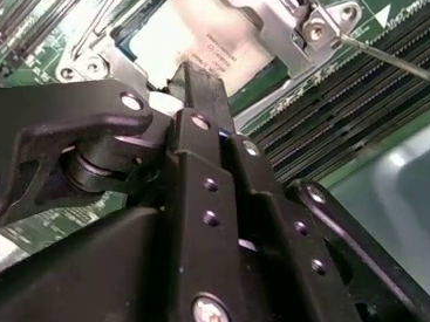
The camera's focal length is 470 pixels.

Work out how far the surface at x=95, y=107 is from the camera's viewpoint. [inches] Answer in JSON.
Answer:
{"answer_in": 4.0}
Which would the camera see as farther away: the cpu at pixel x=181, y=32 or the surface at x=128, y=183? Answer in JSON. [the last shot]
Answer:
{"answer": "cpu at pixel x=181, y=32"}
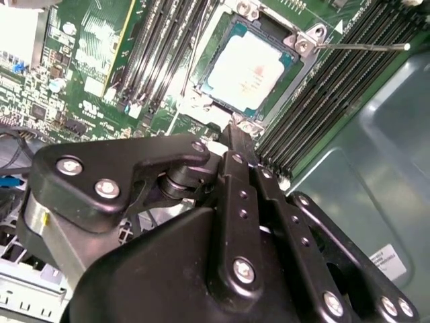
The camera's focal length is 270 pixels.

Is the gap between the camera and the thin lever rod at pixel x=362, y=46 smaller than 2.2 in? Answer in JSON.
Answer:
{"answer": false}
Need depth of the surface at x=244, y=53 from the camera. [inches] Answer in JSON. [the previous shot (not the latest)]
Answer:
{"answer_in": 6.7}
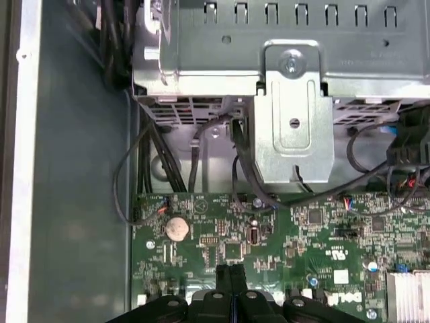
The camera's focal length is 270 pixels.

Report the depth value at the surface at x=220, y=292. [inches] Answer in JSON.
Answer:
{"answer_in": 4.3}
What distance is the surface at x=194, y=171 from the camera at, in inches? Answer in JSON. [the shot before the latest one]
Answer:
{"answer_in": 4.2}
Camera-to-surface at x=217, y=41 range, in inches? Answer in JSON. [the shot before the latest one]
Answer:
{"answer_in": 7.1}
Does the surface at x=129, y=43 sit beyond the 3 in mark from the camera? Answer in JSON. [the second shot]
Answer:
{"answer": true}
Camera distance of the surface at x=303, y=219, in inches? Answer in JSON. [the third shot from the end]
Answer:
{"answer_in": 4.0}
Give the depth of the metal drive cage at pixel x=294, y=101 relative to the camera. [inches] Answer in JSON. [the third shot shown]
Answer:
{"answer_in": 6.3}
